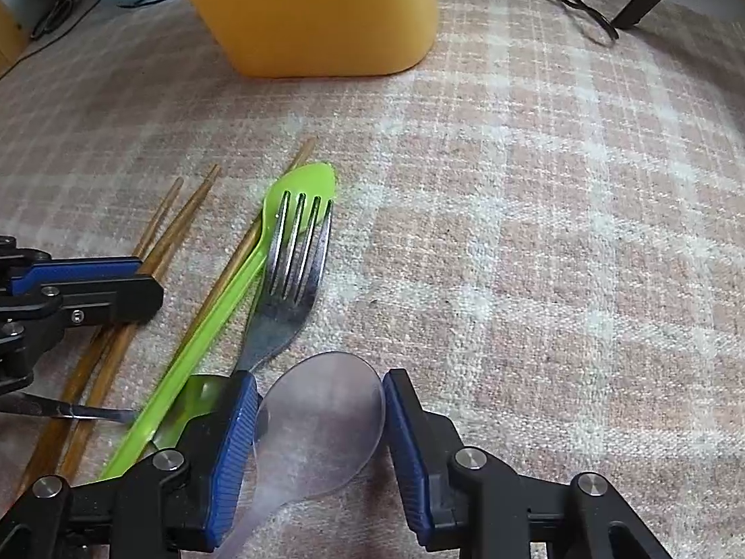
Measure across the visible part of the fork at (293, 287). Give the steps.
Actual size: about 2.1 cm
Endpoints: (262, 279), (316, 294)
Apparent size = sqrt((316 - 262)^2 + (294 - 279)^2) = 56 px
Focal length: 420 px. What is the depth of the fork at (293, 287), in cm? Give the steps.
Depth = focal length * actual size / apparent size = 420 * 2.1 / 56 = 15.8 cm
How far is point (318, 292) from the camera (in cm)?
14.9
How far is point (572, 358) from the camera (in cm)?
11.5
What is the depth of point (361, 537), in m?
0.11
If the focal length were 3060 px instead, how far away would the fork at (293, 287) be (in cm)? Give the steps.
Depth = focal length * actual size / apparent size = 3060 * 2.1 / 56 = 114.8 cm
